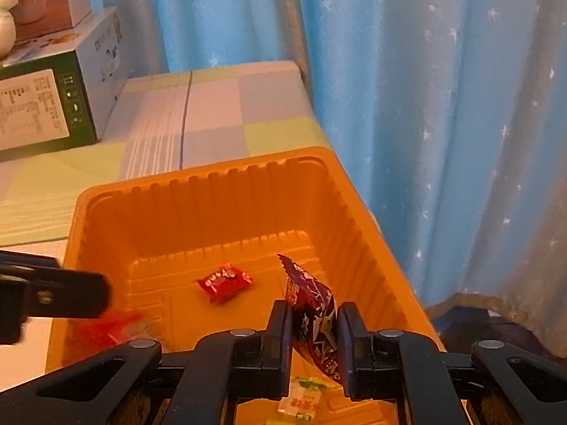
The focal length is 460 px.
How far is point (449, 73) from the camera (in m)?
0.743
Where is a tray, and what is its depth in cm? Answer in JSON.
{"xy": [193, 178], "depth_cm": 36.3}
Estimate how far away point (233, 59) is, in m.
0.834
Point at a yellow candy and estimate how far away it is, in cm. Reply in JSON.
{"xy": [300, 405], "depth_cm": 25.5}
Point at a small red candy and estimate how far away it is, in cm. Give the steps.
Location: (224, 283)
Endpoints: (206, 295), (244, 271)
Size in the image = sqrt((244 - 206)**2 + (295 - 271)**2) = 45 px
True size ~ 3.4 cm
Depth = focal length * true size / size in the image = 460 * 3.4 / 45 = 34.8 cm
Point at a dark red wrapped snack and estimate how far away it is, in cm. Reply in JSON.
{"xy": [312, 306], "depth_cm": 13.5}
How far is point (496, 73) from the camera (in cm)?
77.4
